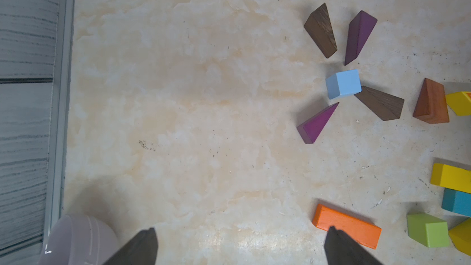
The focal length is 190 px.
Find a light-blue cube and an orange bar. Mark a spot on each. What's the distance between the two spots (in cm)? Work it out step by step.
Light-blue cube: at (343, 83), depth ≈ 25.4 cm
Orange bar: at (363, 232), depth ≈ 25.9 cm
Difference across the image ≈ 19.1 cm
Depth difference = 25.9 − 25.4 = 0.5 cm
Distance = √(difference across the image² + depth difference²) = √(19.1² + 0.5²) = 19.1 cm
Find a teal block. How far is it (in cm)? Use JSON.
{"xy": [459, 202], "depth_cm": 26.1}
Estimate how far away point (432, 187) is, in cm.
27.6
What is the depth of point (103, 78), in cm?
27.9
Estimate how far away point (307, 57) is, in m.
0.284
